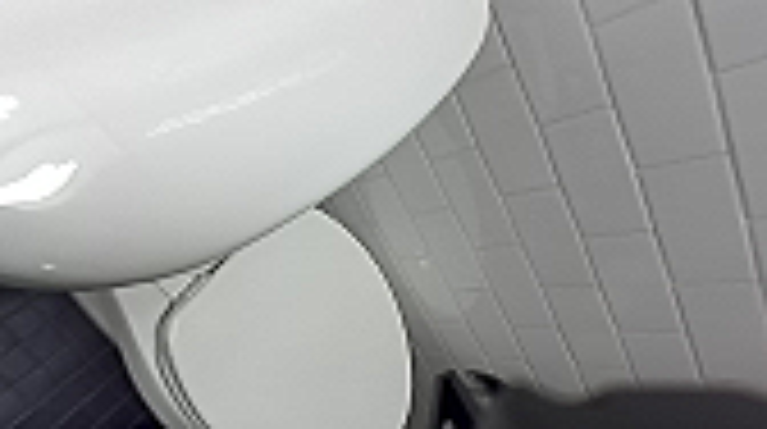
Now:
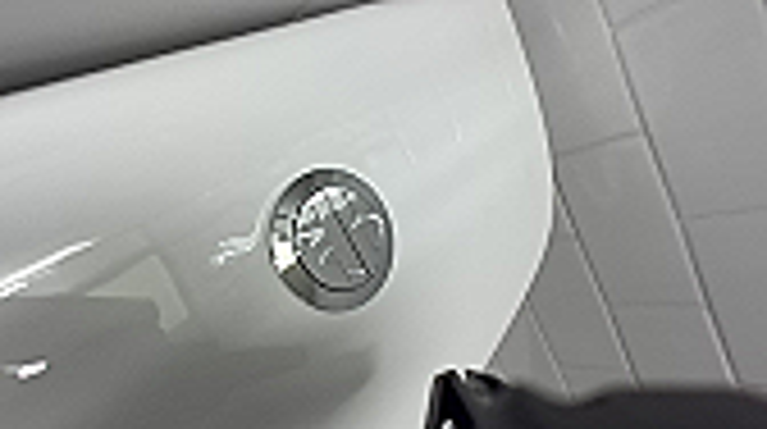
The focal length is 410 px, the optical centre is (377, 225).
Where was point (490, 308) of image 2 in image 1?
[441, 62]
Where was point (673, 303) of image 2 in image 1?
[589, 110]
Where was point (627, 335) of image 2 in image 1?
[555, 151]
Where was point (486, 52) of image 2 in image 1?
out of view
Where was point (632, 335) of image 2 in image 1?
[559, 150]
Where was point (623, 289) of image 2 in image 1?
[550, 108]
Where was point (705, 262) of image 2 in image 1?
[611, 65]
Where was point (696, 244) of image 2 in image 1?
[604, 49]
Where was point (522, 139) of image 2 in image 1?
out of view
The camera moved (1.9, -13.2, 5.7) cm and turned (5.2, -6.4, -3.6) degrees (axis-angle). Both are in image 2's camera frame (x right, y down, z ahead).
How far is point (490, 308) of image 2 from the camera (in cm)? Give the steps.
Same point in image 1: (441, 62)
Lens distortion: small
Corrected for the turn = (441, 62) rotated by (-5.2, 6.4, 3.6) degrees = (495, 106)
Parallax in y = 106 − 308 = -202 px
Pixels from centre = 106 − 225 = -119 px
Depth = (focal length × move down − pixels from centre × move ahead) ÷ parallax = (410 × (-13.2) − (-119) × 5.7) ÷ (-202) = (-5412 − (-678.3)) ÷ (-202) = -4733.7 ÷ (-202) = 23.4 cm
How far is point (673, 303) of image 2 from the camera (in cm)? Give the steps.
Same point in image 1: (589, 110)
Lens distortion: small
Corrected for the turn = (589, 110) rotated by (-5.2, 6.4, 3.6) degrees = (652, 158)
Parallax in y = 158 − 303 = -145 px
Pixels from centre = 158 − 225 = -67 px
Depth = (focal length × move down − pixels from centre × move ahead) ÷ parallax = (410 × (-13.2) − (-67) × 5.7) ÷ (-145) = (-5412 − (-381.9)) ÷ (-145) = -5030.1 ÷ (-145) = 34.7 cm
